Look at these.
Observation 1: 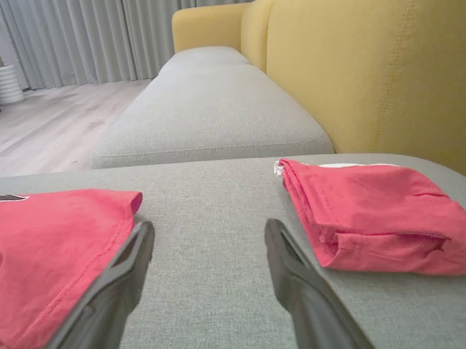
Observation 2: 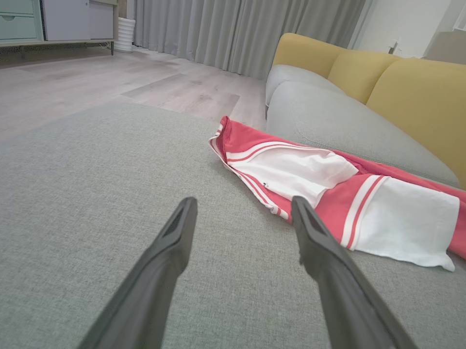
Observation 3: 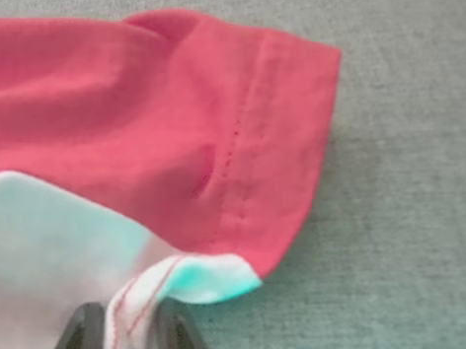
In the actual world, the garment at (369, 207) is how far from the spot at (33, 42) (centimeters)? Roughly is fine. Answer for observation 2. About 237 centimeters, straight-line.
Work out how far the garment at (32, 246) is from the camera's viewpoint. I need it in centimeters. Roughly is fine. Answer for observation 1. Around 19 centimeters.
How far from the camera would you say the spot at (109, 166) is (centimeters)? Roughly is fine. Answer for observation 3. Estimated at 11 centimeters.
